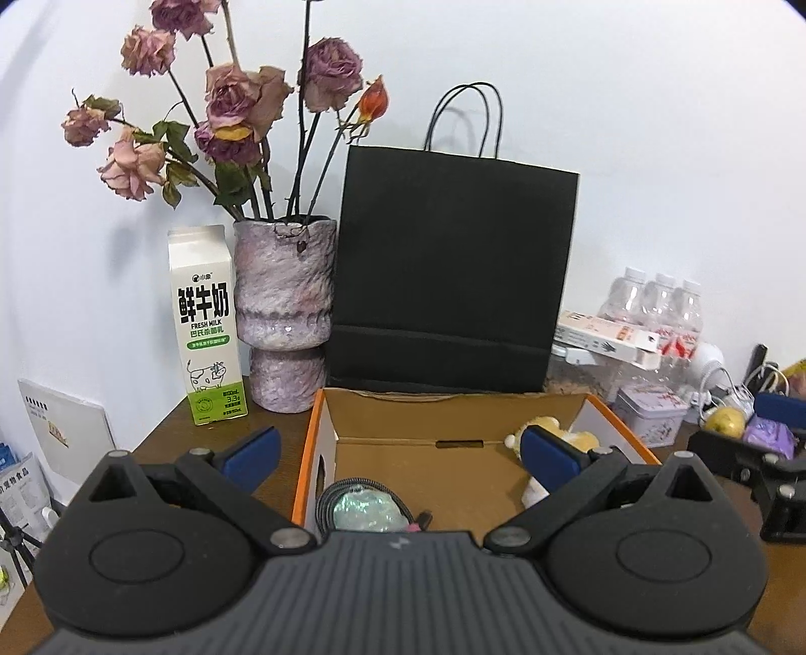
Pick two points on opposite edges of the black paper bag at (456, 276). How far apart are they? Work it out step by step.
Actual span ≈ 25.0 cm
Opposite edges: (336, 264), (563, 288)
Span in pixels = √((563 − 336)² + (288 − 264)²) = 228 px
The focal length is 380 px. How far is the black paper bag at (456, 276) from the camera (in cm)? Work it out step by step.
Distance = focal length × actual span / span in pixels = 380 × 25.0 / 228 = 41.7 cm
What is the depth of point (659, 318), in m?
0.475
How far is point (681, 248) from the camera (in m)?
0.464
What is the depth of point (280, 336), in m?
0.408
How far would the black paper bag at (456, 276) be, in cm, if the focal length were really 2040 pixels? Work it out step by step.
Distance = focal length × actual span / span in pixels = 2040 × 25.0 / 228 = 223.7 cm
